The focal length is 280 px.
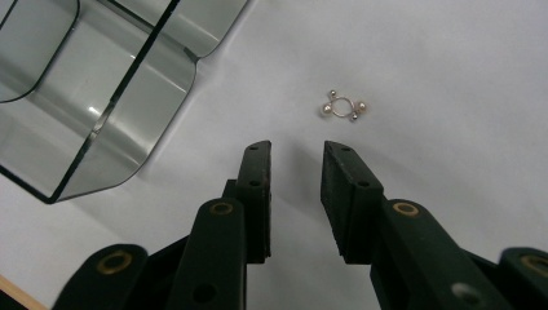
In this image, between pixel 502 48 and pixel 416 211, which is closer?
pixel 416 211

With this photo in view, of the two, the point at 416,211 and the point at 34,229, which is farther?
the point at 34,229

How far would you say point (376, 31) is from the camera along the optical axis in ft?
0.393

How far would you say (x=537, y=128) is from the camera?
11.9cm

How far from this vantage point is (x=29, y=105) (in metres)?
0.125

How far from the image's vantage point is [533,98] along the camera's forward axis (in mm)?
118

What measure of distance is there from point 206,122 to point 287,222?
0.057 metres

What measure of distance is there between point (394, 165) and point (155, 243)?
11.2cm

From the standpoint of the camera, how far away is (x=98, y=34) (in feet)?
0.406

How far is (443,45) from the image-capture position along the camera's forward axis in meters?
0.119

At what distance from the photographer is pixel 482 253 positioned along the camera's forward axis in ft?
0.398

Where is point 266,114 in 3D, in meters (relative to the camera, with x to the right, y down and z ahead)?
(-0.003, -0.018, 0.123)

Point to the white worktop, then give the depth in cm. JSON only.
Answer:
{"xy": [465, 78], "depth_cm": 11.9}

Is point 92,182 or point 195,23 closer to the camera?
point 92,182

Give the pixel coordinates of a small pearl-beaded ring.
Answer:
[344,107]

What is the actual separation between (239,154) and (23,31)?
110 mm

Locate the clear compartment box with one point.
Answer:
(97,97)

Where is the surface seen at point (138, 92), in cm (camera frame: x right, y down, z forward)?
(-6.0, -2.8, 12.4)

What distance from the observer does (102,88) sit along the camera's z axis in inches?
4.90

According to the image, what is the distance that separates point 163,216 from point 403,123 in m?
0.114
